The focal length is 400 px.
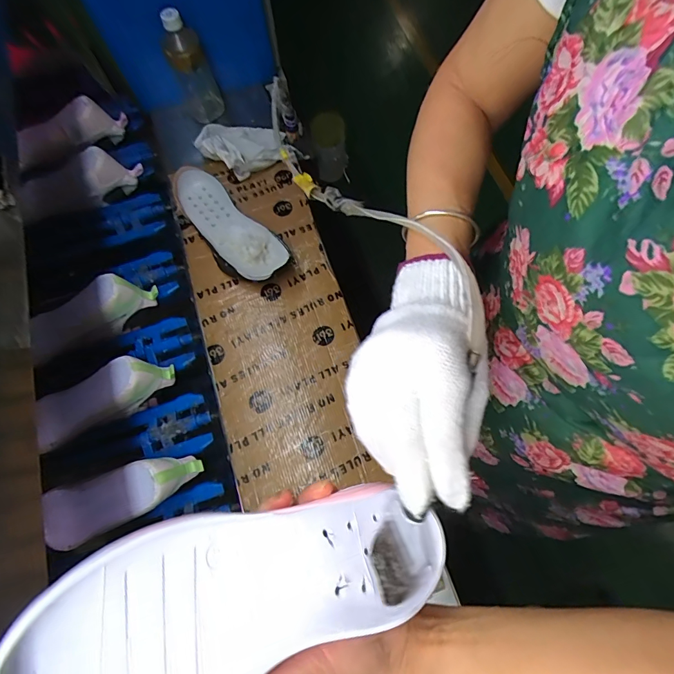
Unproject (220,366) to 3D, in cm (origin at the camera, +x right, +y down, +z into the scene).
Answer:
(-18.0, 4.5, 60.8)

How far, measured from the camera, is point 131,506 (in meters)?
0.501

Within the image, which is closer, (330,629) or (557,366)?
(330,629)

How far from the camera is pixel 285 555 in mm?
239

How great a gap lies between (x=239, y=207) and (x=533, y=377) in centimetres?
56.0

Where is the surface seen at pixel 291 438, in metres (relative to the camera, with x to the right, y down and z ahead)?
(-0.065, 0.146, 0.570)

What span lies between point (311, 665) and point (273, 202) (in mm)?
653

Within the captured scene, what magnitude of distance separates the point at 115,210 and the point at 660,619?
0.880 meters

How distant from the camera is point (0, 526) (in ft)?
1.656

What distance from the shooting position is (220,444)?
0.759 m

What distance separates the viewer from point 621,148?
0.556 ft

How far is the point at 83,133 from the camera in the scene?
2.403 feet

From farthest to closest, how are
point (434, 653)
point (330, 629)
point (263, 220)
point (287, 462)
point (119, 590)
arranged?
1. point (263, 220)
2. point (287, 462)
3. point (434, 653)
4. point (330, 629)
5. point (119, 590)

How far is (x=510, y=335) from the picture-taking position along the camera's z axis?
1.112 feet

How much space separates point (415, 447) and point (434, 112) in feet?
0.933

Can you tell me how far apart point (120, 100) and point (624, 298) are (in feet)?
3.055

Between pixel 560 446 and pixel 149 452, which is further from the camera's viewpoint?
pixel 149 452

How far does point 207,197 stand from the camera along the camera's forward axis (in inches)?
26.65

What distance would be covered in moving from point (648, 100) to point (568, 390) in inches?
6.62

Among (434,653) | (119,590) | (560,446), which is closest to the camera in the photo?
(119,590)

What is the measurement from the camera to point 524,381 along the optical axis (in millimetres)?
323

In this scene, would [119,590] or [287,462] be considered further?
[287,462]

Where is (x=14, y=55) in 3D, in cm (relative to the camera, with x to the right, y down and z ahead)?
(-53.4, -46.6, 65.6)
